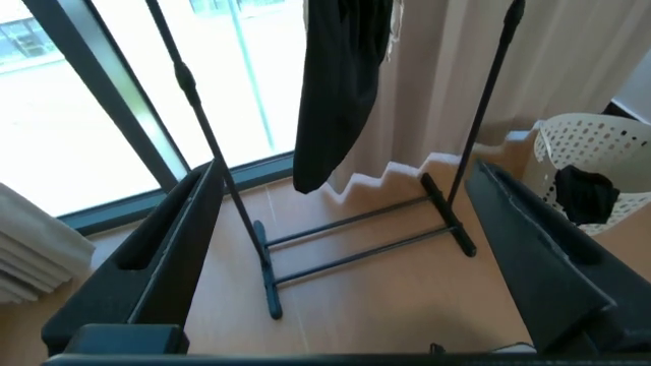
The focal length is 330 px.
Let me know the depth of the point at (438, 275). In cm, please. Maybe 121.4 cm.
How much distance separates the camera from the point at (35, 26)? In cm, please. That's 88.4 cm.
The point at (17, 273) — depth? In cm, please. About 111.7 cm.
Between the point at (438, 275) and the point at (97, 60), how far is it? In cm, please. Somewhere around 125.8 cm.
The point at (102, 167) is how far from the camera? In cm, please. The camera is 131.5 cm from the point at (102, 167).
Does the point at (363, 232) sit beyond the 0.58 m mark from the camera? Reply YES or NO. YES
